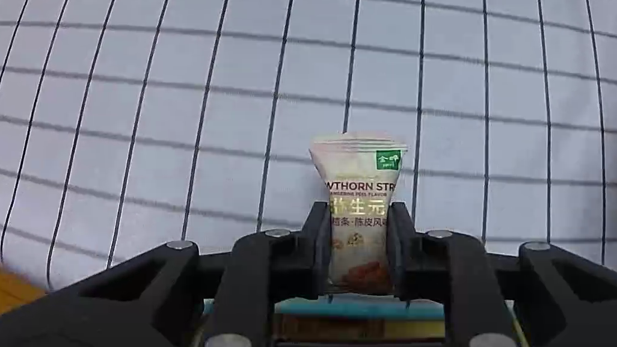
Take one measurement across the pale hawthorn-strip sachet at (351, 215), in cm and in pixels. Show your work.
Physical size: about 5.6 cm
Opposite edges: (345, 290), (359, 135)
Size in the image = sqrt((359 - 345)^2 + (290 - 135)^2) = 156 px
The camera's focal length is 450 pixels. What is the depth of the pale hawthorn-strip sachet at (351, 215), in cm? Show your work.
Depth = focal length * physical size / size in the image = 450 * 5.6 / 156 = 16.2 cm
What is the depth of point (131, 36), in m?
0.257
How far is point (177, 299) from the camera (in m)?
0.078
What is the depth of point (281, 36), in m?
0.264
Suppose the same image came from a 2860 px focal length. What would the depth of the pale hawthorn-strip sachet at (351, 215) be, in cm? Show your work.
Depth = focal length * physical size / size in the image = 2860 * 5.6 / 156 = 102.7 cm
